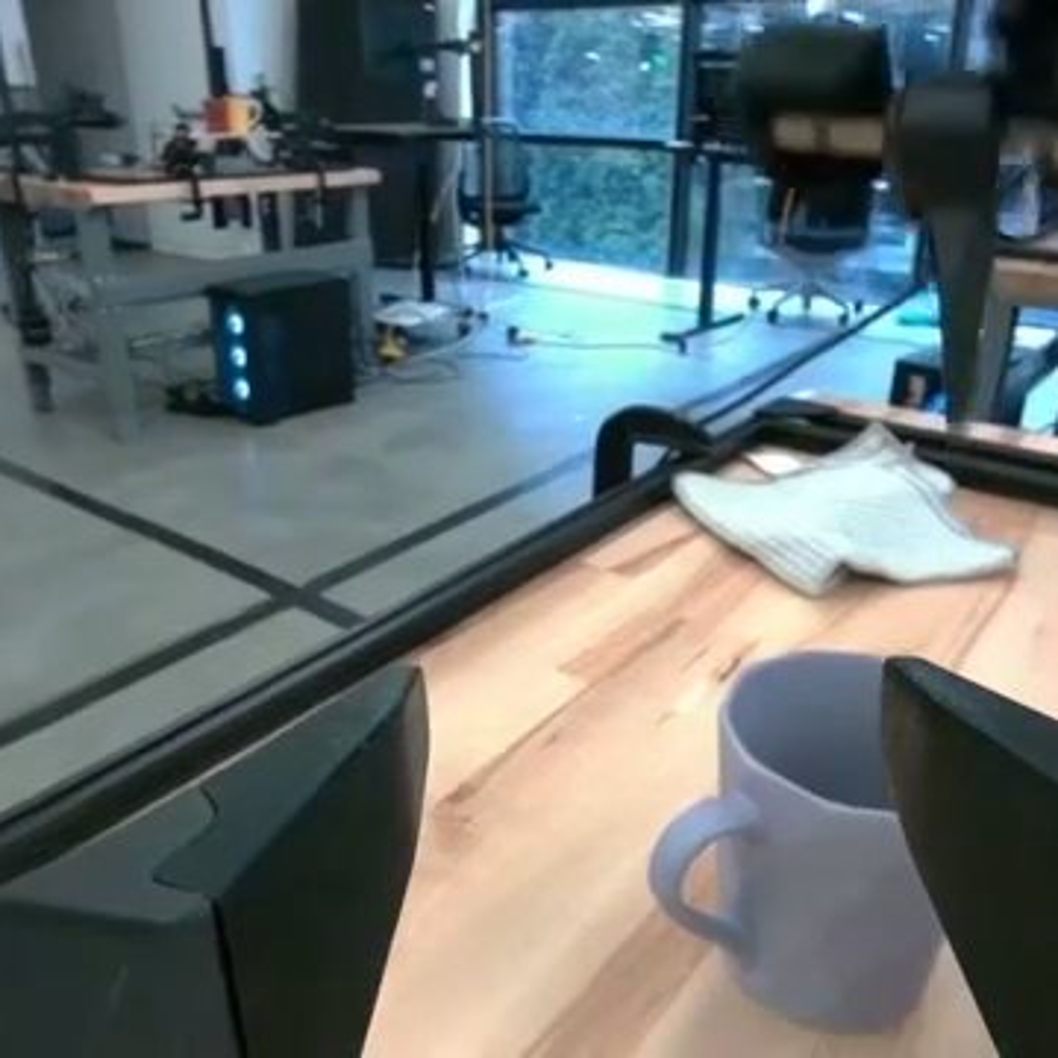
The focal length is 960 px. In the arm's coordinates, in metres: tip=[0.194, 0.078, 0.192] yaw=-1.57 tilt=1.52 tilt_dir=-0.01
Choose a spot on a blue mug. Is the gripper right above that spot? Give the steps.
Blue mug: at (824, 847)
Going straight down, the gripper lands: below the image
Offset right in the image ≈ 0.072 m
Offset up in the image ≈ 0.122 m
Image right, in the arm's axes = (cos(yaw), sin(yaw)) = (cos(-1.57), sin(-1.57)) = (0.001, -1.000)
Image up, in the arm's axes = (-sin(yaw), cos(yaw)) = (1.000, 0.001)
Move = offset right × image right + offset up × image up = 0.072 × (0.001, -1.000) + 0.122 × (1.000, 0.001) = (0.122, -0.072) m
Goal = tip + move = (0.194, 0.078) + (0.122, -0.072) = (0.316, 0.006) m
Distance to move = √(0.122² + (-0.072)²) = 0.142 m
Lined up (within 0.02 m)? 0.142 ≥ 0.02, so no
